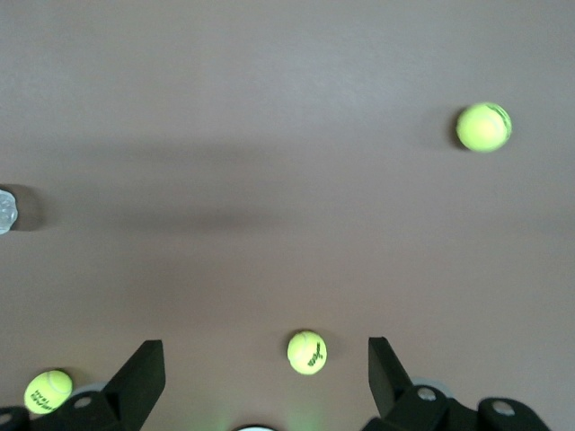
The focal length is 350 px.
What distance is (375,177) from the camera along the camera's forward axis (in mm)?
545

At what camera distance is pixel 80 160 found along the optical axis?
1.714 ft

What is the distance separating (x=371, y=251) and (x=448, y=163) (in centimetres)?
18.5

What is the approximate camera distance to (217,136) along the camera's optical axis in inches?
20.42

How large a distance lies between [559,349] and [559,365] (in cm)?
3.6

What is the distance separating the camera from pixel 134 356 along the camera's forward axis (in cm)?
13.8

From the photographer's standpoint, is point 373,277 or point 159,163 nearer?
point 159,163

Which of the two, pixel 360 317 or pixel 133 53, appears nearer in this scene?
pixel 133 53

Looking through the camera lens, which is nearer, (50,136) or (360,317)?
(50,136)

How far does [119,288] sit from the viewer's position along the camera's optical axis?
589 millimetres

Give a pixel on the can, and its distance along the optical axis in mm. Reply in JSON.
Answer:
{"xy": [5, 210], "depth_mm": 518}

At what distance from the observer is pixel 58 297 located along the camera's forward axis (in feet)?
1.94

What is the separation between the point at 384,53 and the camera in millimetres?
492

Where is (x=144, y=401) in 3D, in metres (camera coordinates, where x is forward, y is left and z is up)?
(0.130, 0.055, -0.070)

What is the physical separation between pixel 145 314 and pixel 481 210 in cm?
59.7

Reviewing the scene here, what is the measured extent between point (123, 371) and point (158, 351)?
34mm

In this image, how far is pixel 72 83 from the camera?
0.49 metres

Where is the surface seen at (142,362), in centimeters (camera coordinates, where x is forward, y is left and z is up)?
(12.9, 5.5, -5.5)
